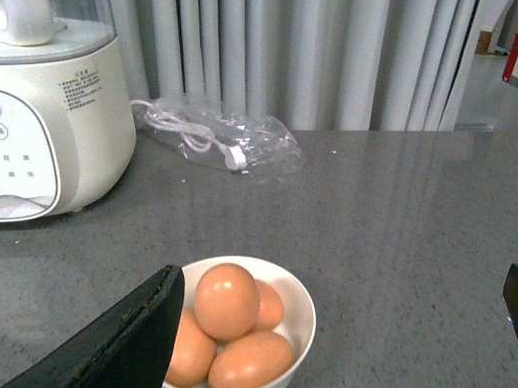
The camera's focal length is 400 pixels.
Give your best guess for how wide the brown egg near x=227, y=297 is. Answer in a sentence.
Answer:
The brown egg near x=227, y=297 is approximately 1.6 in in width.
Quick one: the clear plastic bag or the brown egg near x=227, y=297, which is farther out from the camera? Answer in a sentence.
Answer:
In terms of distance to the camera, between the brown egg near x=227, y=297 and the clear plastic bag the larger belongs to the clear plastic bag.
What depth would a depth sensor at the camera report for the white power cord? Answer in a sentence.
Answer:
Relative to the camera, the white power cord sits at a depth of 21.7 in.
